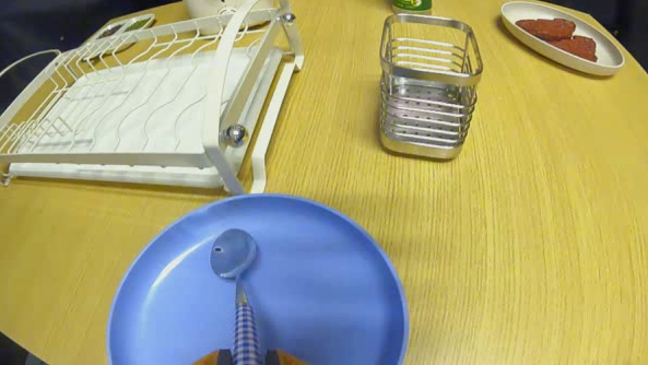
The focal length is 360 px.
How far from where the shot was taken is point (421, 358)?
0.609 ft

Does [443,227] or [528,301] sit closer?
[528,301]

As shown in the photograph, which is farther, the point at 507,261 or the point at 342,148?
the point at 342,148

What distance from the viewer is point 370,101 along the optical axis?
1.142 ft

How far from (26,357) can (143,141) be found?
1458 mm

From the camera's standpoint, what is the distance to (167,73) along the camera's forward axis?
0.429 meters

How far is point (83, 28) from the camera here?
76.4cm

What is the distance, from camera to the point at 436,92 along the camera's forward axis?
243 mm

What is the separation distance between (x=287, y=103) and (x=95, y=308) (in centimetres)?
29.3

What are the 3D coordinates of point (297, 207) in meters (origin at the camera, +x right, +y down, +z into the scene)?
(-0.017, 0.018, 0.228)

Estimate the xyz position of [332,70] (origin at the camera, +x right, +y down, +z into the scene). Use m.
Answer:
(0.014, -0.147, 0.395)

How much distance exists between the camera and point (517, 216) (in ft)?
0.799

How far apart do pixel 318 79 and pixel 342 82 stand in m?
0.029

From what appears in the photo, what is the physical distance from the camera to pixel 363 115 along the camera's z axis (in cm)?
33.5

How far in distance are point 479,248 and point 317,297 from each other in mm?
119

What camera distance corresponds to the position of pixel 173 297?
21.3 cm

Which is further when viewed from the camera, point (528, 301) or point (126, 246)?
point (126, 246)
